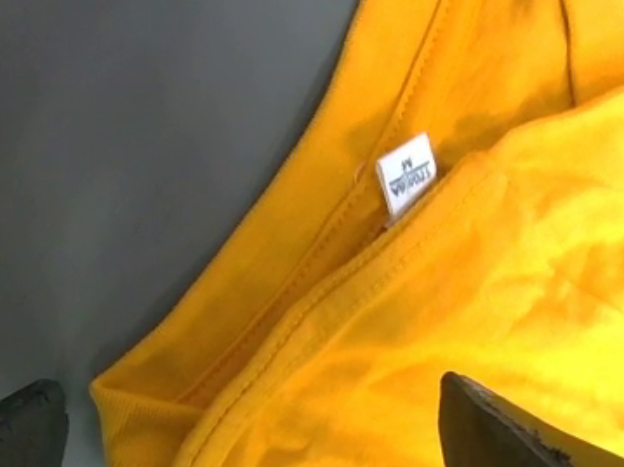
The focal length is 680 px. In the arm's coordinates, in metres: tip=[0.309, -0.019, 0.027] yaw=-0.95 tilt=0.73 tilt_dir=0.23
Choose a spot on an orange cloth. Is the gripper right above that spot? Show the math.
Orange cloth: at (584, 44)
Spot straight below the gripper: (244, 390)
Gap right in the picture ≈ 0.090 m
Gap up in the picture ≈ 0.078 m
Picture right, in the arm's axes = (cos(yaw), sin(yaw)) = (cos(-0.95), sin(-0.95)) = (0.582, -0.813)
Picture up, in the arm's axes = (-sin(yaw), cos(yaw)) = (0.813, 0.582)
Move = gap right × picture right + gap up × picture up = 0.090 × (0.582, -0.813) + 0.078 × (0.813, 0.582) = (0.116, -0.028) m
Goal = tip + move = (0.309, -0.019) + (0.116, -0.028) = (0.425, -0.047) m
Distance to move = √(0.116² + (-0.028)²) = 0.119 m
Lined up (within 0.02 m)? 0.119 ≥ 0.02, so no
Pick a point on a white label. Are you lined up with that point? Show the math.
White label: at (405, 171)
Spot straight below the gripper: (244, 390)
Gap right in the picture ≈ 0.042 m
Gap up in the picture ≈ 0.047 m
Picture right, in the arm's axes = (cos(yaw), sin(yaw)) = (cos(-0.95), sin(-0.95)) = (0.582, -0.813)
Picture up, in the arm's axes = (-sin(yaw), cos(yaw)) = (0.813, 0.582)
Move = gap right × picture right + gap up × picture up = 0.042 × (0.582, -0.813) + 0.047 × (0.813, 0.582) = (0.063, -0.007) m
Goal = tip + move = (0.309, -0.019) + (0.063, -0.007) = (0.372, -0.026) m
Distance to move = √(0.063² + (-0.007)²) = 0.063 m
Lined up (within 0.02 m)? 0.063 ≥ 0.02, so no
